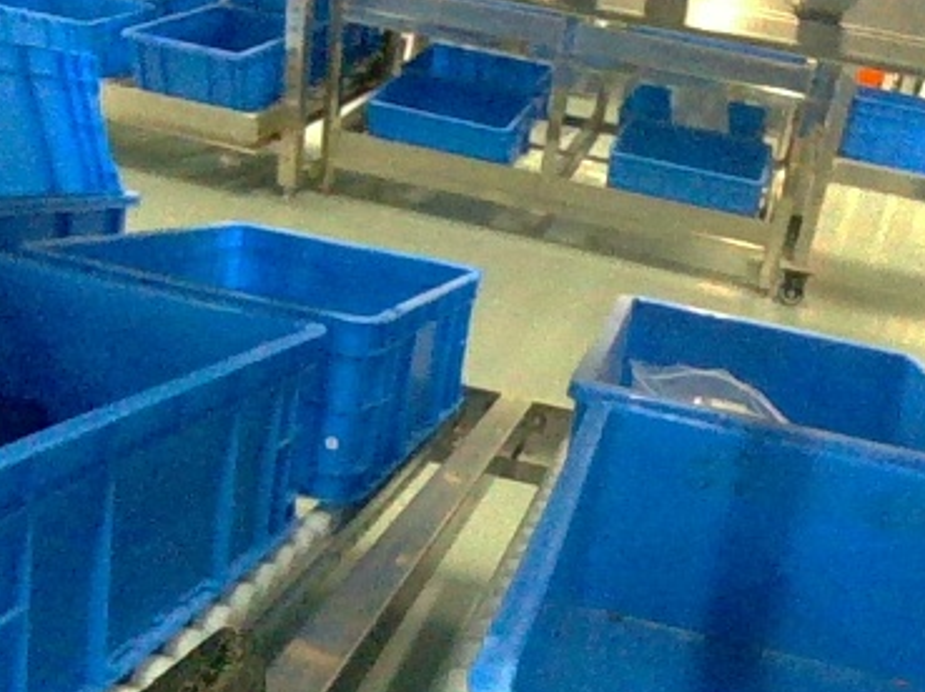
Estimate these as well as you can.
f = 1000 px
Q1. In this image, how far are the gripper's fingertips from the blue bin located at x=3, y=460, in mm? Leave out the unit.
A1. 398

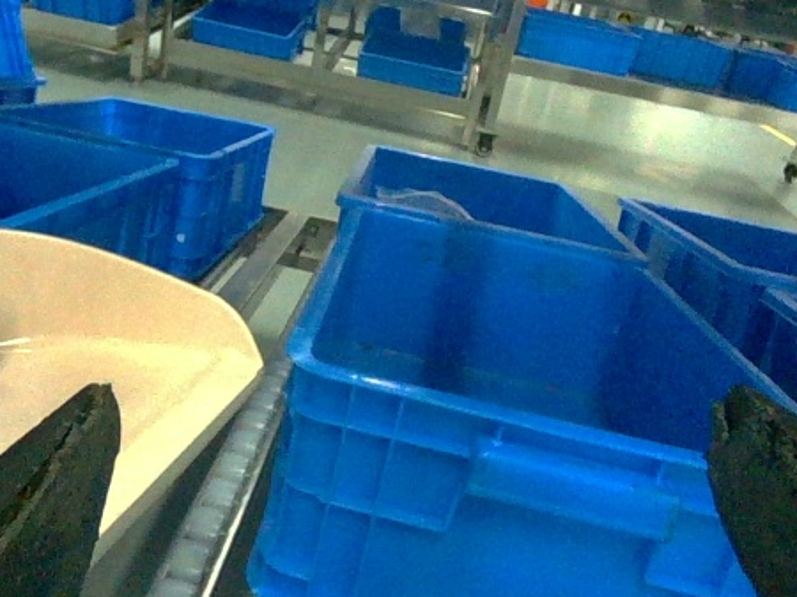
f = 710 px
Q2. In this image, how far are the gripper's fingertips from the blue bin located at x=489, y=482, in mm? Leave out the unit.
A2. 284

